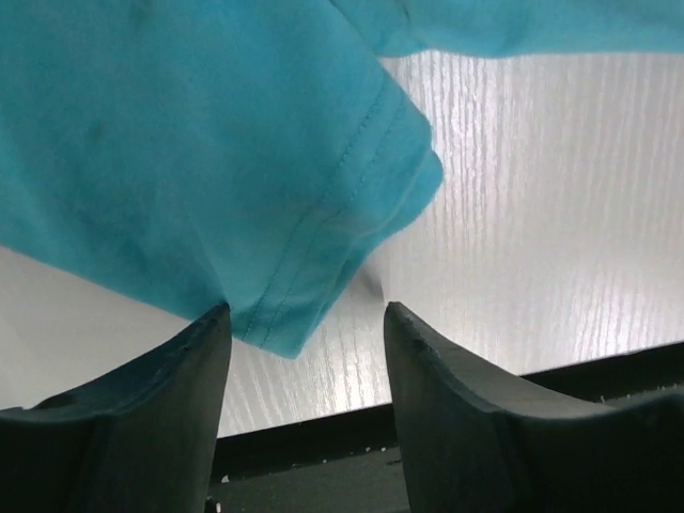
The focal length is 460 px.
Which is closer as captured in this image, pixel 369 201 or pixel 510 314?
pixel 369 201

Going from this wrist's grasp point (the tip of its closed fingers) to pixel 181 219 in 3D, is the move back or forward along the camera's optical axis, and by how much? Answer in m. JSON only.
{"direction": "back", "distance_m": 0.019}

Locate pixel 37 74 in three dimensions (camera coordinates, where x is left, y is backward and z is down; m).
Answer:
(0.075, -0.108, -0.045)

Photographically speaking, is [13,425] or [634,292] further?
[634,292]

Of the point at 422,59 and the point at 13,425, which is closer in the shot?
the point at 13,425

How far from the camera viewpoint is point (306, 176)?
128 mm

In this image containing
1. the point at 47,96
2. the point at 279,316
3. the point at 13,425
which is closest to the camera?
the point at 13,425

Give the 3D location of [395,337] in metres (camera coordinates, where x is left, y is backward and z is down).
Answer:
(-0.015, -0.129, 0.022)

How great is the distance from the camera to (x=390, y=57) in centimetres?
12.1

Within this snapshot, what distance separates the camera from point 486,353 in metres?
0.175

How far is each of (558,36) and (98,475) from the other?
5.52 inches

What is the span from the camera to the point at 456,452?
7.8cm

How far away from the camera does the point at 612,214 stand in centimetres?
15.5

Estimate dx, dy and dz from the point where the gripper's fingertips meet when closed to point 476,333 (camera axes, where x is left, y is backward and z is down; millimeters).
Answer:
(-61, -22, 9)

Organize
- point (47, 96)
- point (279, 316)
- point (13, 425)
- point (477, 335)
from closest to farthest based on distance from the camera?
point (13, 425), point (47, 96), point (279, 316), point (477, 335)

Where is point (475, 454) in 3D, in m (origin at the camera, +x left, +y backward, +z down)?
(-0.019, -0.069, 0.029)

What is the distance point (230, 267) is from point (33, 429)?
97 mm

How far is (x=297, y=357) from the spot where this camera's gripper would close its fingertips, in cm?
2.2

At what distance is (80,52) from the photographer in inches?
4.24

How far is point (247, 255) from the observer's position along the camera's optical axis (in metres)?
0.137

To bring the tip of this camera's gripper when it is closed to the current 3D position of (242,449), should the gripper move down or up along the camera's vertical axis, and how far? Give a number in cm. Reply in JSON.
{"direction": "down", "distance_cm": 5.8}

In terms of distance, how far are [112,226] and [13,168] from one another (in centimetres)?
2.9

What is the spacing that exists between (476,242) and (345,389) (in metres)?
0.072

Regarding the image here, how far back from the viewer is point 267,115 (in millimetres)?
120

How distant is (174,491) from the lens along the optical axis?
0.088m

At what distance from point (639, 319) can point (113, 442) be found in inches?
7.30
